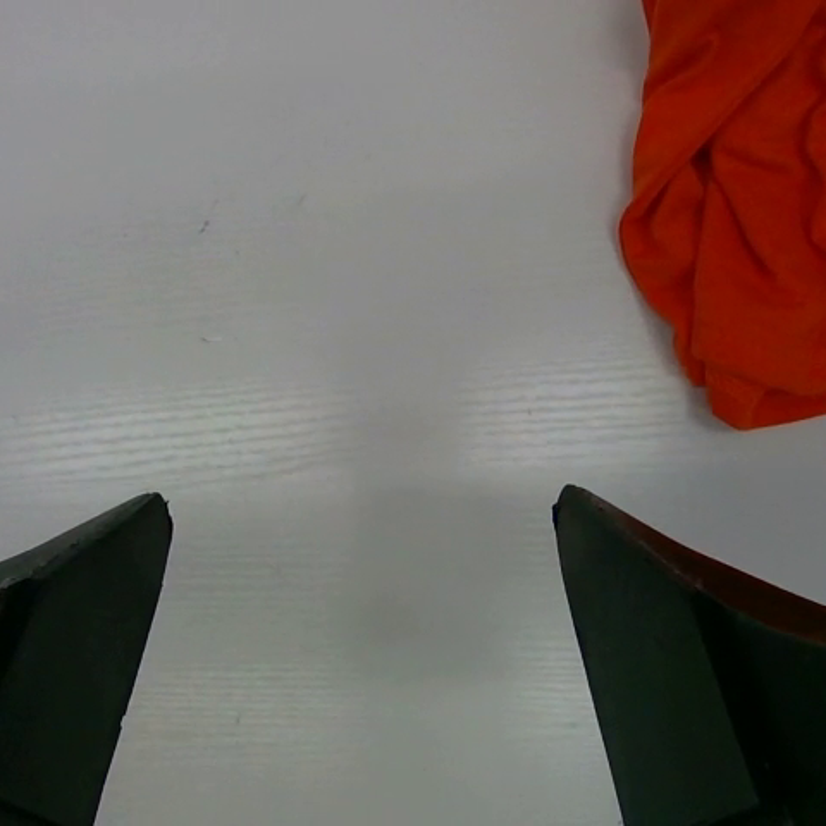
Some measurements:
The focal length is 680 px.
the orange t-shirt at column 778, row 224 from gripper fingertips (cm): 21.3
